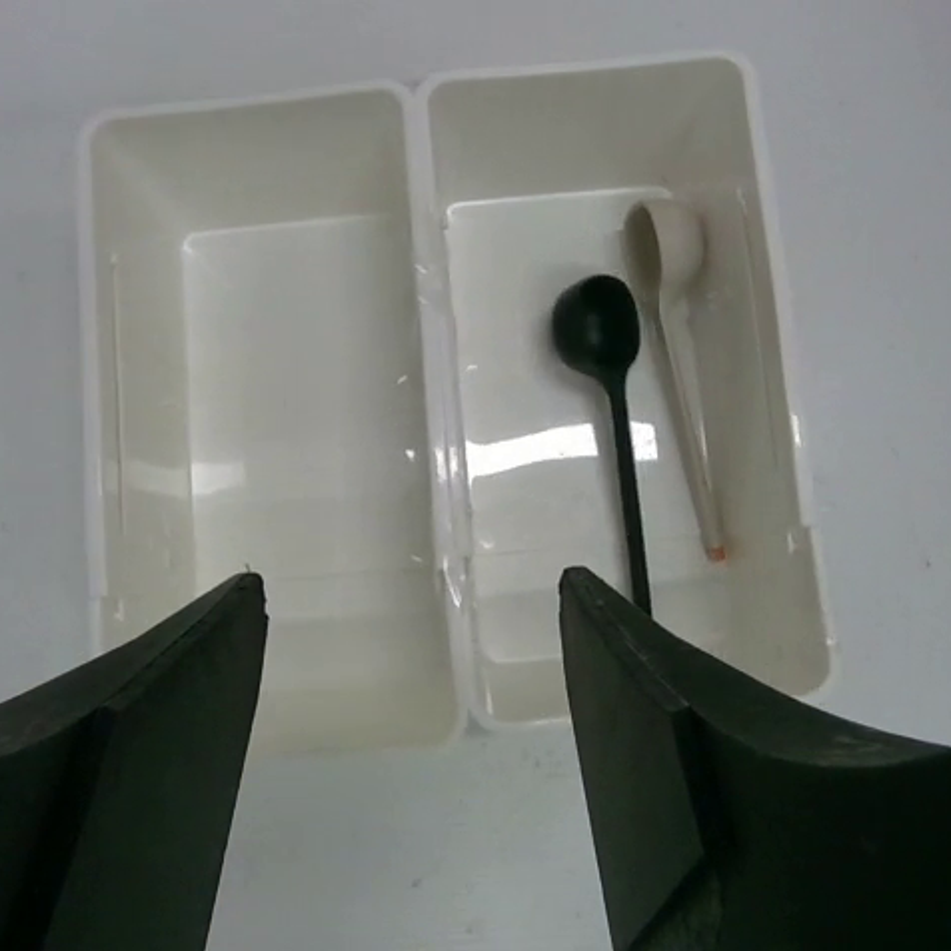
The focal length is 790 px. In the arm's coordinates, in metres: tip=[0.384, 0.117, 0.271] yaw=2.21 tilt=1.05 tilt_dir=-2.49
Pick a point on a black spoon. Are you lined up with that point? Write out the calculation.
Black spoon: at (592, 318)
Where the gripper would land, going straight down: (435, 605)
Error right in the picture ≈ 0.073 m
Error up in the picture ≈ 0.135 m
Picture right, in the arm's axes = (cos(yaw), sin(yaw)) = (cos(2.21), sin(2.21)) = (-0.597, 0.803)
Picture up, in the arm's axes = (-sin(yaw), cos(yaw)) = (-0.803, -0.597)
Move = error right × picture right + error up × picture up = 0.073 × (-0.597, 0.803) + 0.135 × (-0.803, -0.597) = (-0.152, -0.022) m
New position = tip + move = (0.384, 0.117) + (-0.152, -0.022) = (0.232, 0.095) m
Length of the move = √((-0.152)² + (-0.022)²) = 0.154 m
Lined up (within 0.02 m)? 0.154 ≥ 0.02, so no
